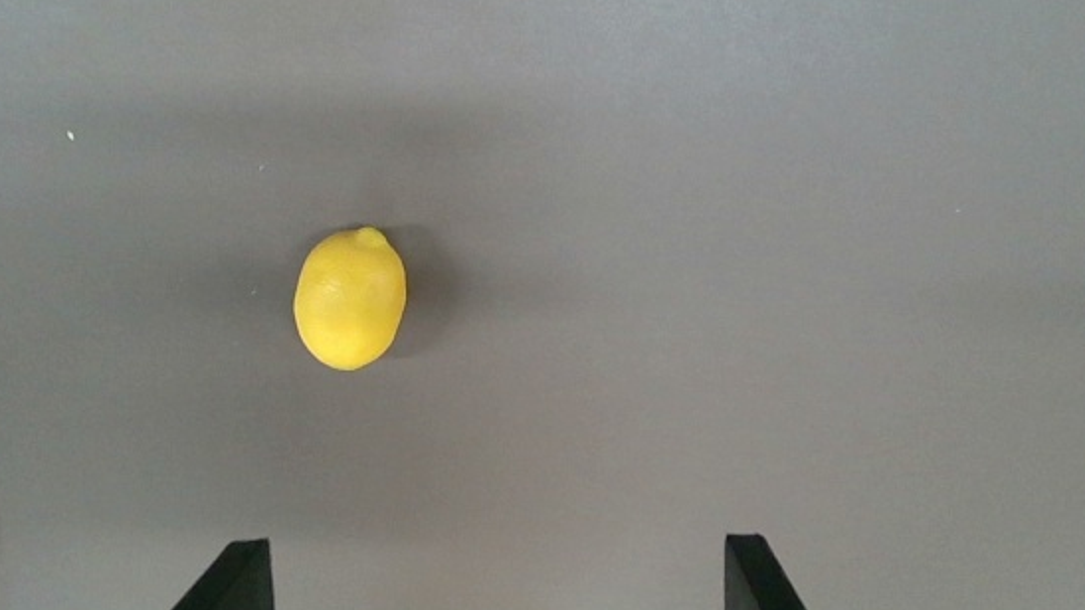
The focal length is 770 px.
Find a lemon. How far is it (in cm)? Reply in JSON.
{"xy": [353, 292], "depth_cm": 44.6}
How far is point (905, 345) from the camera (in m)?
0.514
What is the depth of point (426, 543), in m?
0.559
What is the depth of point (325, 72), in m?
0.463
